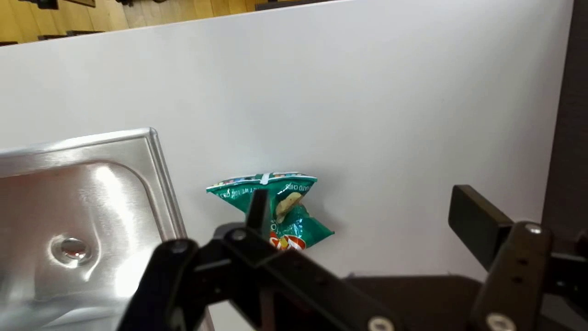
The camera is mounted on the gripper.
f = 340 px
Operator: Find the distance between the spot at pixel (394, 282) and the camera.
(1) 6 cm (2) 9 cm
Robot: (2) 9 cm
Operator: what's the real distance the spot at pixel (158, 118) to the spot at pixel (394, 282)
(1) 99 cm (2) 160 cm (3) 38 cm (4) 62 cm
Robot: (3) 38 cm
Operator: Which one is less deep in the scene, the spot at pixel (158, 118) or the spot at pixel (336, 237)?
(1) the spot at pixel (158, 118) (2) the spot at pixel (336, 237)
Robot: (1) the spot at pixel (158, 118)
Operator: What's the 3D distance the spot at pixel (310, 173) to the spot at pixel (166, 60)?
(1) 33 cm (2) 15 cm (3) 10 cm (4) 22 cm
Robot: (4) 22 cm
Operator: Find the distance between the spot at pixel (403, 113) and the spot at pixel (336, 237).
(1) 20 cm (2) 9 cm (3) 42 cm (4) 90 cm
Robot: (1) 20 cm
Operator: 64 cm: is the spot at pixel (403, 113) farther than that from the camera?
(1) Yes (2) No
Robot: (2) No
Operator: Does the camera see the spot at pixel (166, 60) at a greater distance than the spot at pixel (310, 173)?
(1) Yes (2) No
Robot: (2) No
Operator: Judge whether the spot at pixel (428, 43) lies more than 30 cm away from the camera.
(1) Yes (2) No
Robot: (1) Yes
